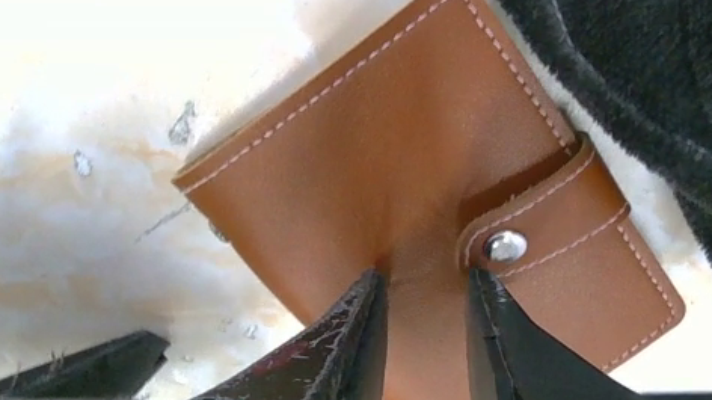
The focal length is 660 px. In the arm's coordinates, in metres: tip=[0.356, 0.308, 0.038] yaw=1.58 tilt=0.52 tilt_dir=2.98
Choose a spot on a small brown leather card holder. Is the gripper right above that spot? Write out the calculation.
Small brown leather card holder: at (420, 172)
Going straight down, the gripper lands at: (426, 269)
Gap right in the picture: about -0.002 m
Gap up in the picture: about 0.024 m
Picture right, in the arm's axes = (cos(yaw), sin(yaw)) = (cos(1.58), sin(1.58)) = (-0.009, 1.000)
Picture up, in the arm's axes = (-sin(yaw), cos(yaw)) = (-1.000, -0.009)
Move = gap right * picture right + gap up * picture up = -0.002 * (-0.009, 1.000) + 0.024 * (-1.000, -0.009) = (-0.024, -0.002) m
Goal = tip + move = (0.356, 0.308) + (-0.024, -0.002) = (0.332, 0.306) m
Length of the move = sqrt((-0.024)^2 + (-0.002)^2) = 0.024 m
Lined up (within 0.02 m)? 0.024 >= 0.02, so no
